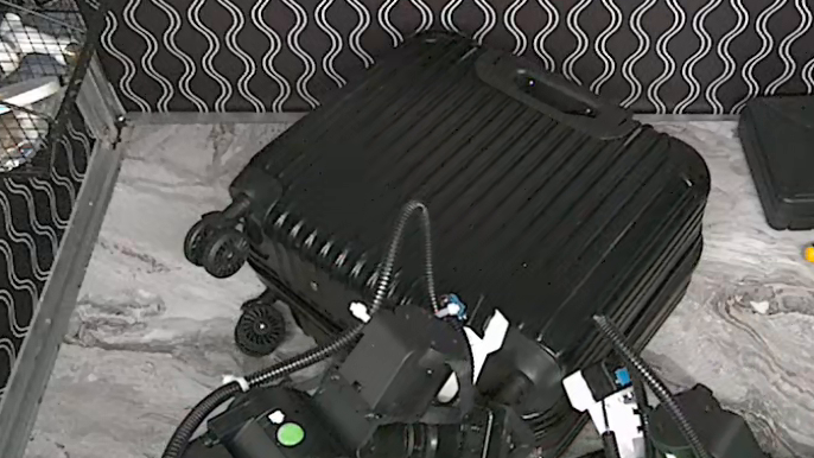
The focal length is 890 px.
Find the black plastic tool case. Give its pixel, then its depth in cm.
(809, 159), 111.6 cm
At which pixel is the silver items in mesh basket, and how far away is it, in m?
(12, 74), 0.868 m
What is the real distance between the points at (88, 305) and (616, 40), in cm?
73.4
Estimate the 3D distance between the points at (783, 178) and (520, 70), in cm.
36.4
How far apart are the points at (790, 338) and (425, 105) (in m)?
0.49
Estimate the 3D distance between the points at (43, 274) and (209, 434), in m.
0.69
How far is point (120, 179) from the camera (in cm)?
116.5
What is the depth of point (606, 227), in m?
0.83
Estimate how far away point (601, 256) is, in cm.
80.6
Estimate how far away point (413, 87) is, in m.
0.97
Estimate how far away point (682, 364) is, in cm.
99.1
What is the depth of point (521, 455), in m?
0.73
